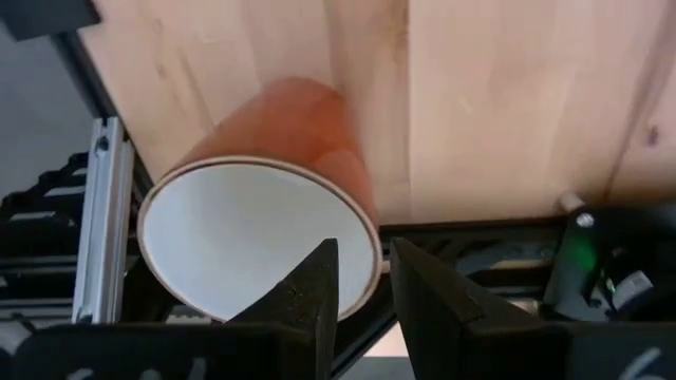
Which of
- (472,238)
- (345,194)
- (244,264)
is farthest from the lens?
(472,238)

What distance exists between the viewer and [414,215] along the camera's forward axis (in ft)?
0.852

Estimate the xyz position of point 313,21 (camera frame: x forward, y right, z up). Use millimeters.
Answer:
(188, -12, 94)

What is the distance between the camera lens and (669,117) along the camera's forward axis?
0.204 m

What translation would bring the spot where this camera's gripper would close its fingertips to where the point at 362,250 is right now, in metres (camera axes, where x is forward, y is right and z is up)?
(0.013, 0.000, -0.002)

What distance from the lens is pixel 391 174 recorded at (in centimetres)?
24.0

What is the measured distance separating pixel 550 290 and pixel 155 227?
10.89 inches

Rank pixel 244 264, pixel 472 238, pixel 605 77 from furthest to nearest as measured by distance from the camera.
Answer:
pixel 472 238, pixel 605 77, pixel 244 264

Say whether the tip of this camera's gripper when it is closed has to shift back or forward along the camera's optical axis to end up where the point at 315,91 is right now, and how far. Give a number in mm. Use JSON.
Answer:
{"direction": "forward", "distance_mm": 91}

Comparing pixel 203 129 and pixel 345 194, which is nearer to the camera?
pixel 345 194

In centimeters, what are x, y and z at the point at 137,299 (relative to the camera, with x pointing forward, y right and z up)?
(24.0, -13.9, -7.6)

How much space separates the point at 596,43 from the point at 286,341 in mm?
228

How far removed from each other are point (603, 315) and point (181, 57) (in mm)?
355

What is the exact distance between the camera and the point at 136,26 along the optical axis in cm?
19.5

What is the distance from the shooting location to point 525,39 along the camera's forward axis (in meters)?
0.185

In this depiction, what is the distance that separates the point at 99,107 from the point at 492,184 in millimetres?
272

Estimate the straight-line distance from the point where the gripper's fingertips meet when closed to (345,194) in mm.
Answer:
19

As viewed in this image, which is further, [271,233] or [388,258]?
[388,258]

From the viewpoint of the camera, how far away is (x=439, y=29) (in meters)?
0.185

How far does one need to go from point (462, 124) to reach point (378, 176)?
0.065 metres

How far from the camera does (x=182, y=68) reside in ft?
0.681

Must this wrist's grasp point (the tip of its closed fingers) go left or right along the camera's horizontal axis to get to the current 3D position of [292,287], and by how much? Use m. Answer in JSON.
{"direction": "left", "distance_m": 0.019}

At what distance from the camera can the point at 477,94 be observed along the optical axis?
0.669ft

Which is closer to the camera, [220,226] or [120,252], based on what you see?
[220,226]

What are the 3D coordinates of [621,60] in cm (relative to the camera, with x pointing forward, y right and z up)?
(18.7, 15.9, 7.3)

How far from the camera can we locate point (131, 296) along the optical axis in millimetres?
237
